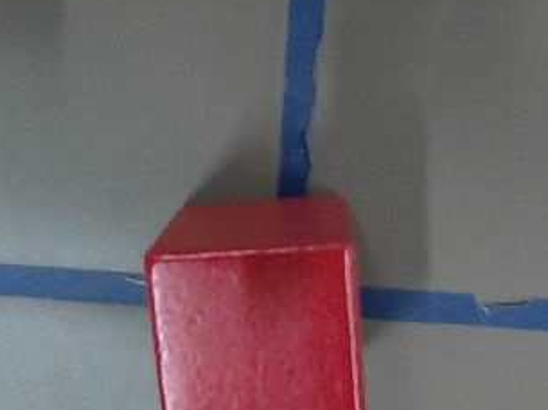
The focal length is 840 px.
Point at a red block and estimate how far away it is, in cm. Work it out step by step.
Location: (254, 281)
Edges: (154, 330), (360, 315)
Apparent size = √((360 − 154)² + (330 − 315)²) = 207 px
Actual size ≈ 4.9 cm
Depth = focal length × actual size ÷ apparent size = 840 × 4.9 ÷ 207 = 19.9 cm
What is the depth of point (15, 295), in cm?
24.8
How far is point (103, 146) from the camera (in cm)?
23.8
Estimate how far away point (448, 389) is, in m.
0.249
